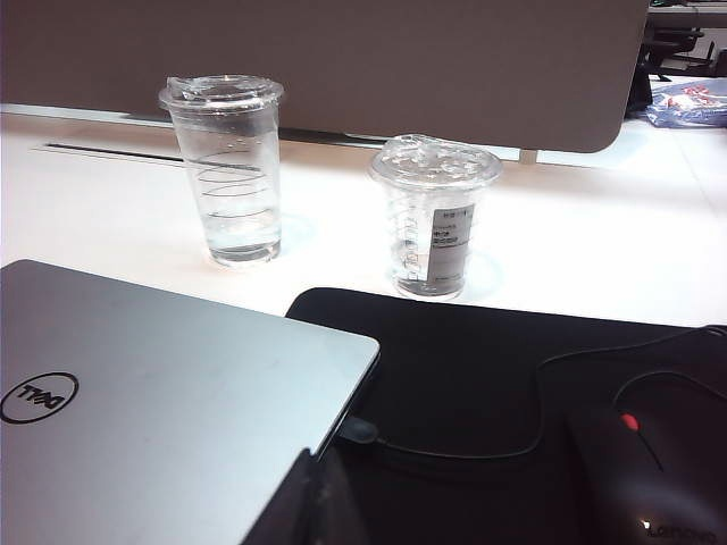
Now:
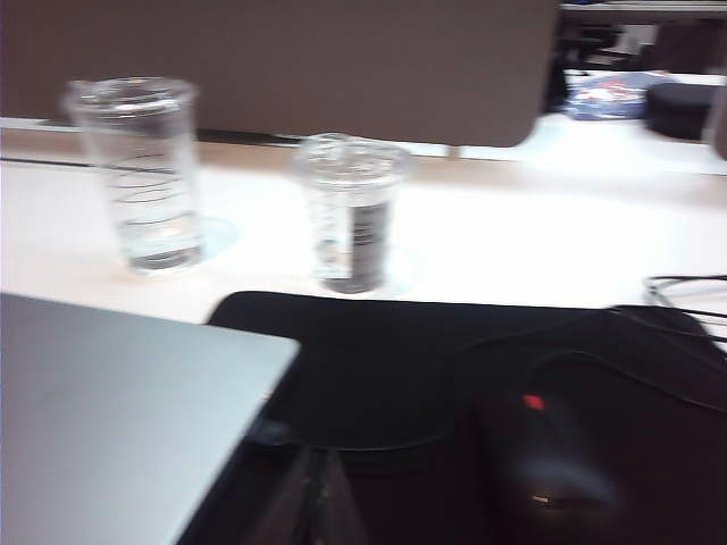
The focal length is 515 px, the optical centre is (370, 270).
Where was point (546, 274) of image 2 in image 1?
[633, 287]
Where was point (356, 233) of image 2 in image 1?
[436, 235]
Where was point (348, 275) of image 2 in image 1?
[425, 277]
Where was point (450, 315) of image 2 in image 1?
[531, 324]
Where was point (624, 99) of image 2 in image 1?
[707, 106]
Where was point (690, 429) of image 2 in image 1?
out of view
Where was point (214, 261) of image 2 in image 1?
[290, 256]
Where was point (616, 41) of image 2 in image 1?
[693, 45]
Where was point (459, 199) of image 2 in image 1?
[536, 205]
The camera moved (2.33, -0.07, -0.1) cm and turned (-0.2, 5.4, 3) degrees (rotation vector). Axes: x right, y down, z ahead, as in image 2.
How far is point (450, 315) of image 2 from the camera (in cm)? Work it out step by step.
In image 1: (531, 324)
Lens distortion: small
Corrected for the turn = (531, 324) rotated by (0.2, -5.4, -3) degrees = (482, 314)
Disparity in x = 482 - 450 = 32 px
Pixels from centre = 482 - 370 = 112 px
Depth = (focal length * move right - pixels from centre * move ahead) / disparity = (515 * 2.33 - 112 * (-0.1)) / 32 = (1199.95 - (-11.2)) / 32 = 1211.15 / 32 = 37.8 cm
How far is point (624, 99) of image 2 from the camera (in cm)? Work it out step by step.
In image 1: (707, 106)
Lens distortion: small
Corrected for the turn = (707, 106) rotated by (0.2, -5.4, -3) degrees = (633, 98)
Disparity in x = 633 - 624 = 9 px, too small to triangulate
Depth by eye: about 88.1 cm
